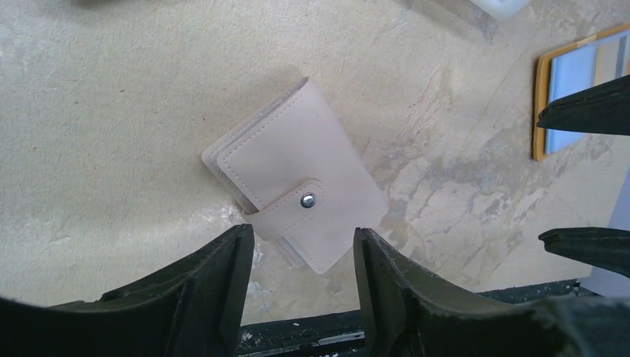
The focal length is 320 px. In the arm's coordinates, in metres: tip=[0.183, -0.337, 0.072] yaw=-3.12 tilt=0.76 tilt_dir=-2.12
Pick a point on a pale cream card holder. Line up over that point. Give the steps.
Pale cream card holder: at (285, 160)
Spot straight below the gripper: (273, 210)
Error right in the picture ≈ 0.008 m
Error up in the picture ≈ 0.028 m
Picture right, in the arm's axes = (cos(yaw), sin(yaw)) = (cos(-3.12), sin(-3.12)) = (-1.000, -0.022)
Picture up, in the arm's axes = (-sin(yaw), cos(yaw)) = (0.022, -1.000)
Move = error right × picture right + error up × picture up = 0.008 × (-1.000, -0.022) + 0.028 × (0.022, -1.000) = (-0.007, -0.028) m
New position = tip + move = (0.183, -0.337) + (-0.007, -0.028) = (0.176, -0.365) m
Length of the move = √((-0.007)² + (-0.028)²) = 0.029 m
Lined up to begin with (within 0.02 m)? 0.029 ≥ 0.02, so no
